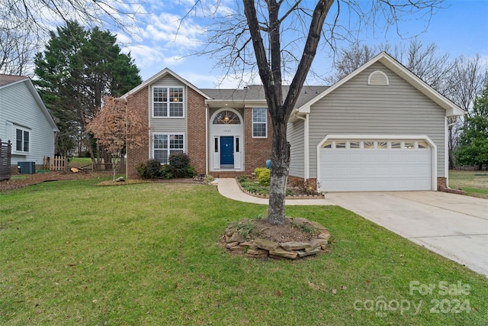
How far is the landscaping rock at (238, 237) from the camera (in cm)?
390.7
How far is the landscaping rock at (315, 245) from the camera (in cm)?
368.5
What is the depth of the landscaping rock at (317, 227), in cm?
448.8
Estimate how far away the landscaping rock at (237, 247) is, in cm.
374.1
